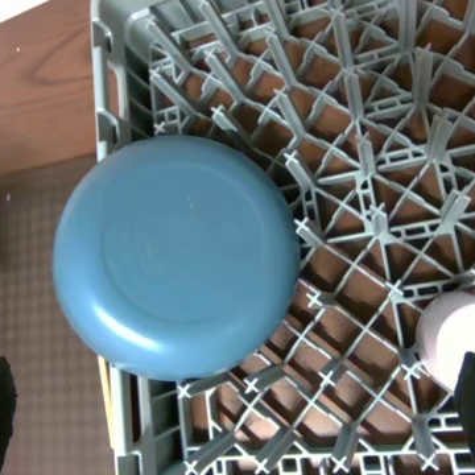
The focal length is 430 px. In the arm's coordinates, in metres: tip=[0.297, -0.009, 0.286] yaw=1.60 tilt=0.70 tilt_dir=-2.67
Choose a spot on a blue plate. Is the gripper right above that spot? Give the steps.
Blue plate: at (177, 251)
Spot straight below the gripper: (354, 340)
Gap right in the image ≈ -0.111 m
Gap up in the image ≈ 0.064 m
Image right, in the arm's axes = (cos(yaw), sin(yaw)) = (cos(1.60), sin(1.60)) = (-0.029, 1.000)
Image up, in the arm's axes = (-sin(yaw), cos(yaw)) = (-1.000, -0.029)
Move = gap right * image right + gap up * image up = -0.111 * (-0.029, 1.000) + 0.064 * (-1.000, -0.029) = (-0.061, -0.113) m
Target = tip + move = (0.297, -0.009) + (-0.061, -0.113) = (0.236, -0.122) m
Length of the move = sqrt((-0.061)^2 + (-0.113)^2) = 0.128 m
Lined up (within 0.02 m)? 0.128 >= 0.02, so no
